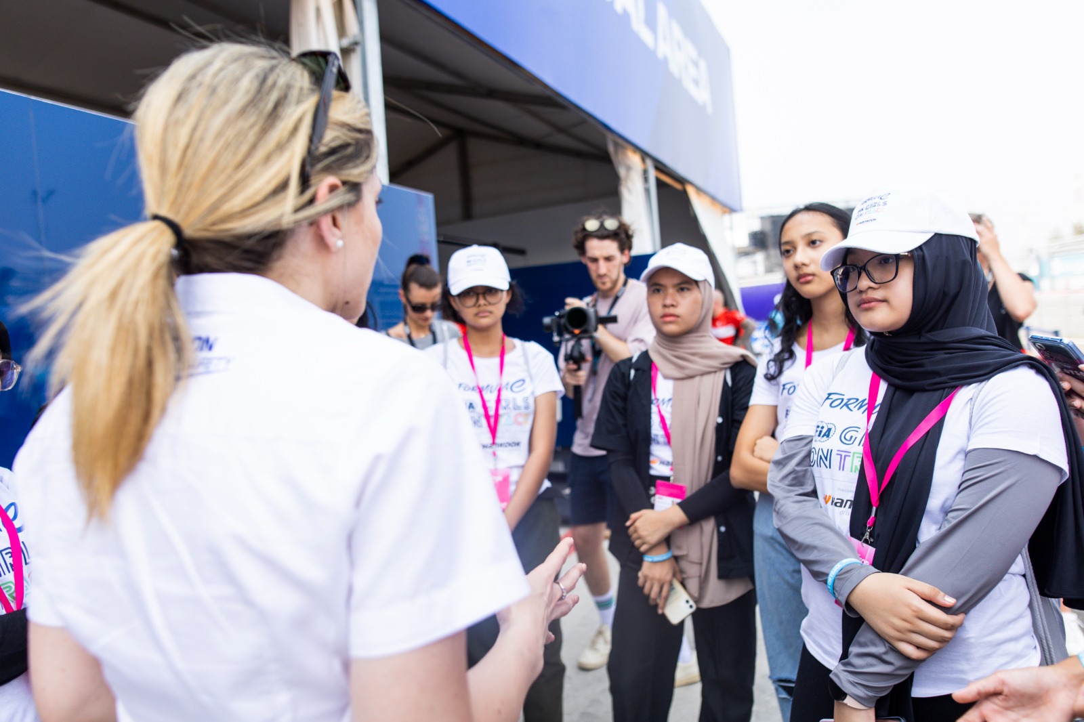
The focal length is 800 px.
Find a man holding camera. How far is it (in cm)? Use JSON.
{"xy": [591, 384], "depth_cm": 267.2}
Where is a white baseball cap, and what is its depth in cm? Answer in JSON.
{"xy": [900, 223], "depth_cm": 125.1}
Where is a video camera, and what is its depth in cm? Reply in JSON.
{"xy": [574, 337], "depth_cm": 247.1}
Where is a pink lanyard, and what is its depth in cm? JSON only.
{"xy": [899, 452], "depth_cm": 121.2}
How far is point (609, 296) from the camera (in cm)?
289.3
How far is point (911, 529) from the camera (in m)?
1.19
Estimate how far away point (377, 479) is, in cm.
65.3
